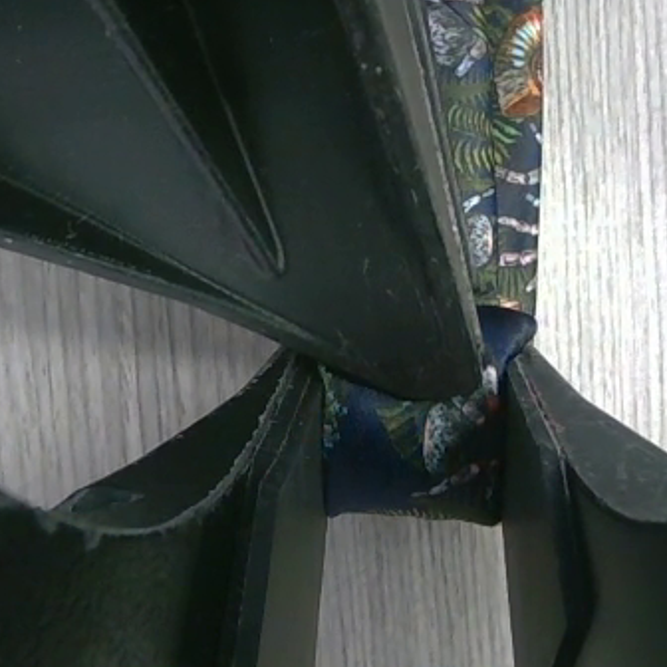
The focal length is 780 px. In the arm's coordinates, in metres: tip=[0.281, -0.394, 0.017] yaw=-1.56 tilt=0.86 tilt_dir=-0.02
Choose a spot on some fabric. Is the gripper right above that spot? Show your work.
Fabric: pixel (421, 459)
Going straight down, the gripper lands at: (412, 349)
Offset right in the image ≈ 0.001 m
Offset up in the image ≈ -0.013 m
Image right, in the arm's axes = (cos(yaw), sin(yaw)) = (cos(-1.56), sin(-1.56)) = (0.011, -1.000)
Image up, in the arm's axes = (-sin(yaw), cos(yaw)) = (1.000, 0.011)
Move = offset right × image right + offset up × image up = 0.001 × (0.011, -1.000) + (-0.013) × (1.000, 0.011) = (-0.013, -0.001) m
New position = tip + move = (0.281, -0.394) + (-0.013, -0.001) = (0.268, -0.395) m
Distance to move = √((-0.013)² + (-0.001)²) = 0.013 m
Lined up (within 0.02 m)? 0.013 < 0.02, so yes
